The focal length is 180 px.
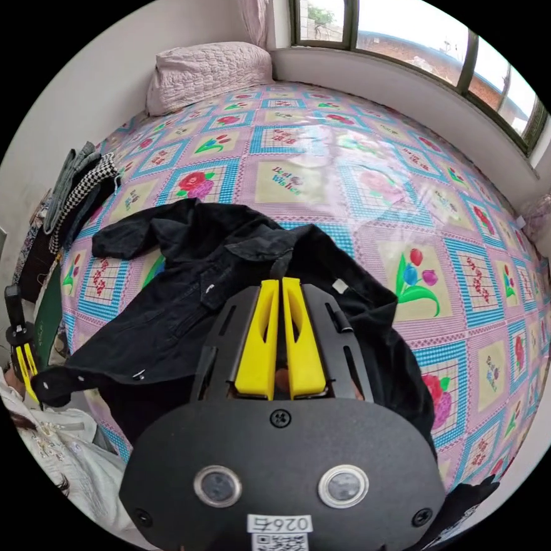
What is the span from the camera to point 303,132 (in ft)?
1.709

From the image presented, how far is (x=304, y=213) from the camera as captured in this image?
0.362m

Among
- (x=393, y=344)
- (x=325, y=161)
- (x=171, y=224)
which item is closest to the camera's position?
(x=393, y=344)

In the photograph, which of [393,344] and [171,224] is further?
[171,224]

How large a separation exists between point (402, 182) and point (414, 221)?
0.523ft

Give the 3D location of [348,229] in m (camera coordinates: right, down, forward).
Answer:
(0.151, -0.098, 0.340)

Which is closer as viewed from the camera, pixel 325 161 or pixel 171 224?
pixel 171 224

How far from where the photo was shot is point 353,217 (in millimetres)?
352

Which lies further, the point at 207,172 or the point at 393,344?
the point at 207,172

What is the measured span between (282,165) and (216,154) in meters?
0.245

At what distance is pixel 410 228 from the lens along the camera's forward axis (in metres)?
0.336

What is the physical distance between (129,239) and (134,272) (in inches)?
3.99

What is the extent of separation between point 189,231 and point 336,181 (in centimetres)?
37.0

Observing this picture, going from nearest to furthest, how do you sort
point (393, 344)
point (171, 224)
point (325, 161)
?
point (393, 344), point (171, 224), point (325, 161)

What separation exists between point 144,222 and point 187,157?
307 millimetres

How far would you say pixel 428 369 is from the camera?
0.717 ft

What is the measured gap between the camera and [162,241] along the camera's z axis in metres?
0.298

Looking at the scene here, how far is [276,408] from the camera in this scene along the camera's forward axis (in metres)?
0.045

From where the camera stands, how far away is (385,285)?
0.289 metres

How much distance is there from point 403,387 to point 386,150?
735mm

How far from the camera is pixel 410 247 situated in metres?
0.316

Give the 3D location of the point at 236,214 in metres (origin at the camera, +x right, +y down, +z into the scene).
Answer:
(-0.074, -0.117, 0.320)

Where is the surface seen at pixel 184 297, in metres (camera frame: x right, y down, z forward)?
(-0.161, 0.036, 0.284)
